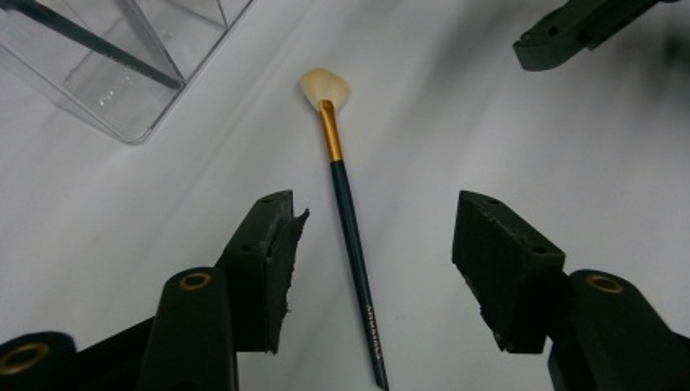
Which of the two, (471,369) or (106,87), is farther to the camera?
(106,87)

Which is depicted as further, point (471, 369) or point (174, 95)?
point (174, 95)

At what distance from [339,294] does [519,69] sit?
16.8cm

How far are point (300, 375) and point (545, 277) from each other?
126 millimetres

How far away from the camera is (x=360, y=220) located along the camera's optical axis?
0.18 m

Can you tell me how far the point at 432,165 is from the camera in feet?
0.62

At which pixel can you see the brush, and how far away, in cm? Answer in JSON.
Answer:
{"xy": [353, 237], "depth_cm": 17.3}

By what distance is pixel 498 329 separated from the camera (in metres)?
0.08

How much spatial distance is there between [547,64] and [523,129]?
3.17 inches

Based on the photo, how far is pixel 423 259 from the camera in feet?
0.58

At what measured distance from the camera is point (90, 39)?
0.495 feet

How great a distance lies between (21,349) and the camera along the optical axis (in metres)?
0.05

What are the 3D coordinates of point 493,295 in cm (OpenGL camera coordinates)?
(3.4, -2.3, -8.1)

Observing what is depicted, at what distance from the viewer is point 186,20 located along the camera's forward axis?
19.7cm

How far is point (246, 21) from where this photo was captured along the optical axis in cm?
20.7

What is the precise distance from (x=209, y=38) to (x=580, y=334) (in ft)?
0.70

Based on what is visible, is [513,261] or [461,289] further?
[461,289]

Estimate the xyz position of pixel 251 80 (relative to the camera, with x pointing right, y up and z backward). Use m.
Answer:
(-0.052, 0.064, -0.197)
